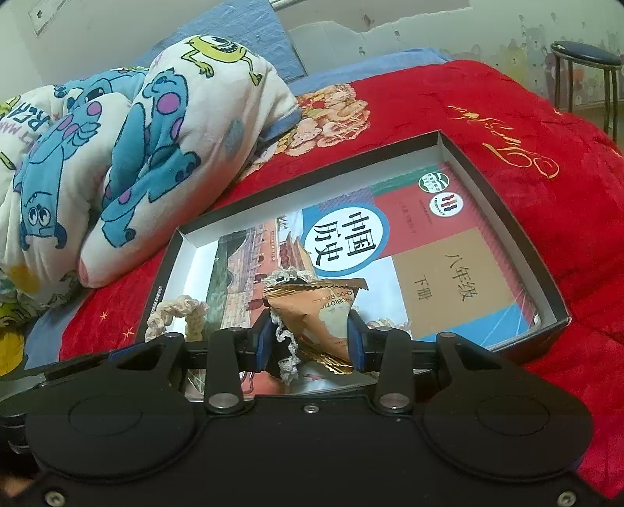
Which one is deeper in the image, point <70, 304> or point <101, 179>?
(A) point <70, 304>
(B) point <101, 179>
(A) point <70, 304>
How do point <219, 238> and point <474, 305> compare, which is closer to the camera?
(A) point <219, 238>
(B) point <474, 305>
(B) point <474, 305>
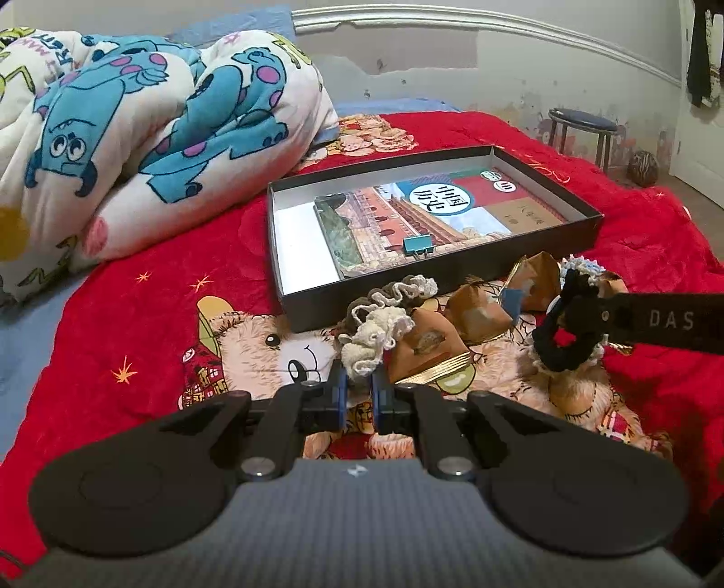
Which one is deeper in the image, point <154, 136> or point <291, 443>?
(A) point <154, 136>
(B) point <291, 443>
(A) point <154, 136>
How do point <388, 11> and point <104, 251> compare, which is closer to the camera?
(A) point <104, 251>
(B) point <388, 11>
(A) point <104, 251>
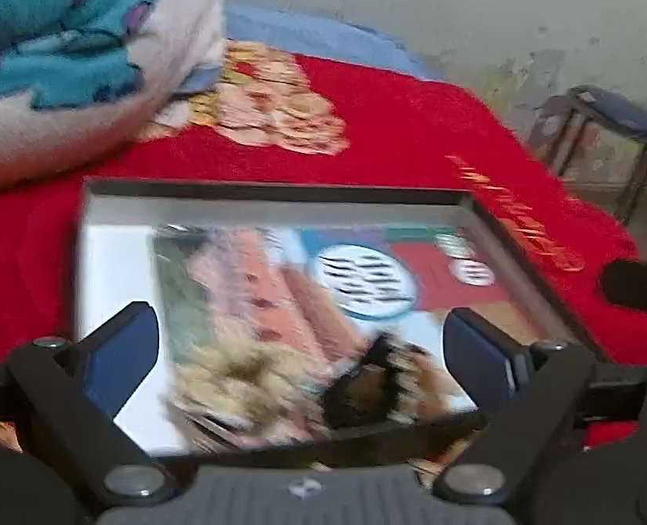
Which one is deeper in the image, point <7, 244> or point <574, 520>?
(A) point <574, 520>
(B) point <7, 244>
(B) point <7, 244>
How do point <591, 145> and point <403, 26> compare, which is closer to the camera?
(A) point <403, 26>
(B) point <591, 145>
(A) point <403, 26>
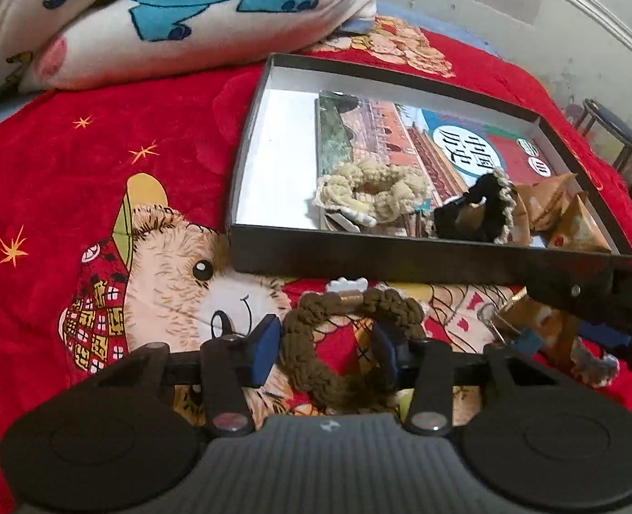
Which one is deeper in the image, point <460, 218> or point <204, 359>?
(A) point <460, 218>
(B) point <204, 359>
(A) point <460, 218>
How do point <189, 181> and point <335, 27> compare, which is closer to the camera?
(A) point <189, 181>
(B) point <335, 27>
(A) point <189, 181>
